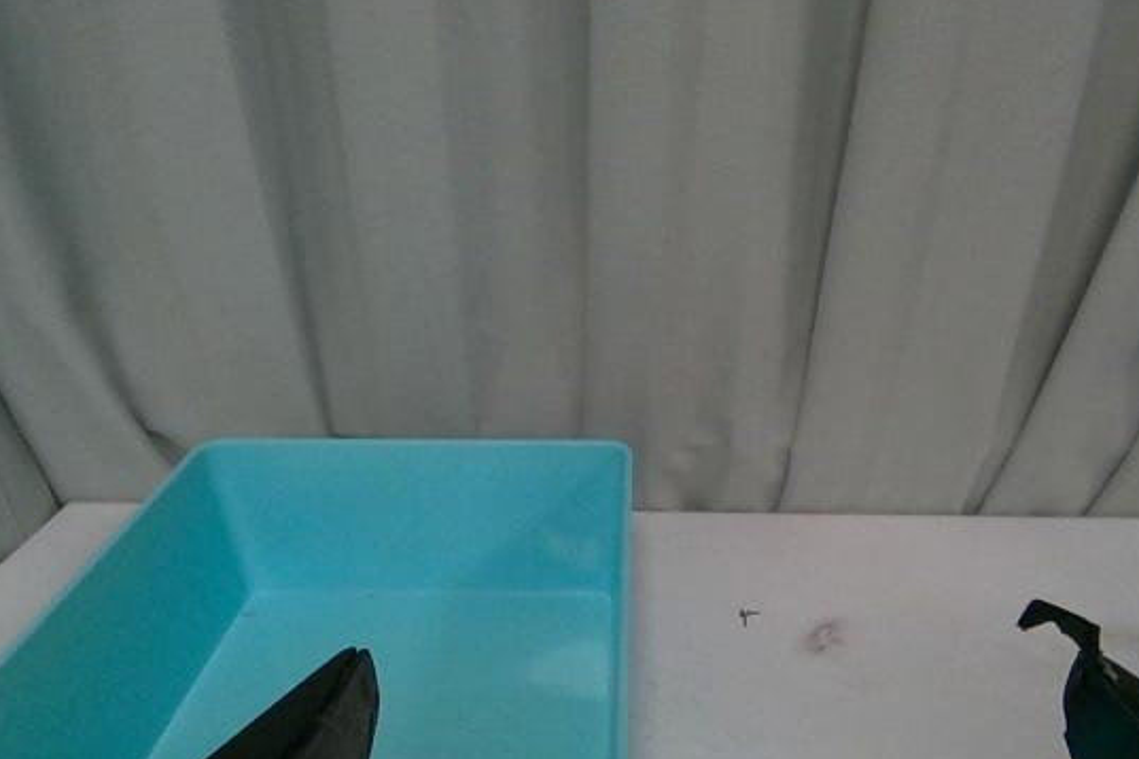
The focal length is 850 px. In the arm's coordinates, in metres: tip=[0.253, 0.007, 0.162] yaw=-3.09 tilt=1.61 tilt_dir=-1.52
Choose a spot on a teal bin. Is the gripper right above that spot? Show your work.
Teal bin: pixel (586, 467)
Spot straight below the gripper: below the image
Error right in the image ≈ -0.029 m
Error up in the image ≈ 0.344 m
Image right, in the arm's axes = (cos(yaw), sin(yaw)) = (cos(-3.09), sin(-3.09)) = (-0.999, -0.052)
Image up, in the arm's axes = (-sin(yaw), cos(yaw)) = (0.052, -0.999)
Move = error right × image right + error up × image up = -0.029 × (-0.999, -0.052) + 0.344 × (0.052, -0.999) = (0.047, -0.342) m
Goal = tip + move = (0.253, 0.007) + (0.047, -0.342) = (0.300, -0.335) m
Distance to move = √(0.047² + (-0.342)²) = 0.345 m
Lined up (within 0.02 m)? 0.345 ≥ 0.02, so no
